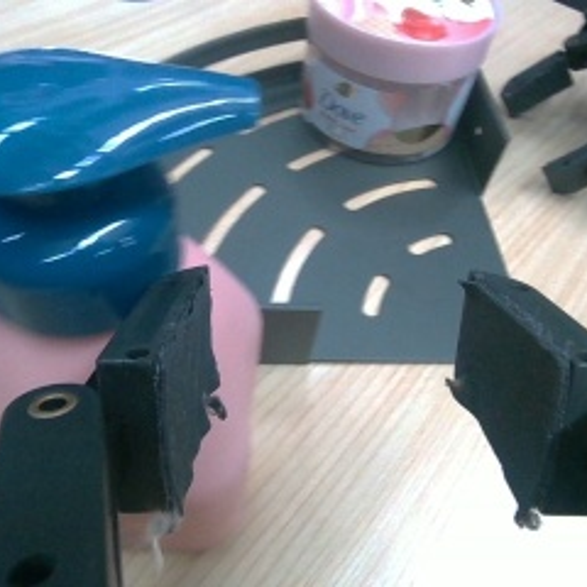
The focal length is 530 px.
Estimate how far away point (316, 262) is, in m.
0.252
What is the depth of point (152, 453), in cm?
7.3
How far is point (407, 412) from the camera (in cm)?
21.3
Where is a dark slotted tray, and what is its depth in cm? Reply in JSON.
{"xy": [304, 326], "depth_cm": 19.7}
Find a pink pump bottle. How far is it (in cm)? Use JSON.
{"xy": [50, 128], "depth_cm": 7.6}
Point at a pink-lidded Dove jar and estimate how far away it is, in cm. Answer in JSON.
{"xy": [395, 50], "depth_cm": 24.0}
